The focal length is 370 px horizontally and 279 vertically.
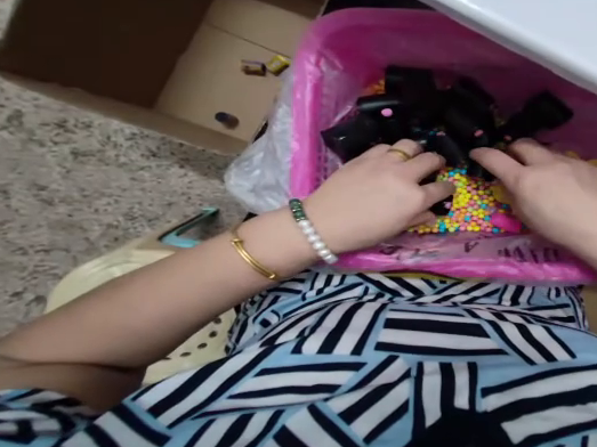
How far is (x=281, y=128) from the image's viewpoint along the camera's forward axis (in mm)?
305

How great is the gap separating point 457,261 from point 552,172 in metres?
0.119

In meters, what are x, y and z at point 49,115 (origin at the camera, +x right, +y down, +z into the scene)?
(-0.485, -0.308, 1.026)

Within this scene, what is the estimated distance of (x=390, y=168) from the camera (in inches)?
10.63

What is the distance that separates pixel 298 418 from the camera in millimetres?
172

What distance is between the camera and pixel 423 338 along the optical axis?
7.79 inches

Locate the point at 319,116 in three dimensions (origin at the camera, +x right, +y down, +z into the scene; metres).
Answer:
(0.016, -0.112, 0.302)

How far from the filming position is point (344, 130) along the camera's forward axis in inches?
11.45

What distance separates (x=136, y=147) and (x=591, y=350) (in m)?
1.013

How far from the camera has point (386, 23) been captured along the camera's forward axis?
0.259 metres

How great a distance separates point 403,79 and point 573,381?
1.018ft

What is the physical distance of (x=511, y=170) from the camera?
24.1 cm

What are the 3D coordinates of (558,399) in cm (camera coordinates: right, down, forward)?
(11.8, 11.3, 15.0)

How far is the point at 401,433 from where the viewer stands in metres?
0.157

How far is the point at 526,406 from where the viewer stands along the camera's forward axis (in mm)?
149

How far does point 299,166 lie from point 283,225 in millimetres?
70
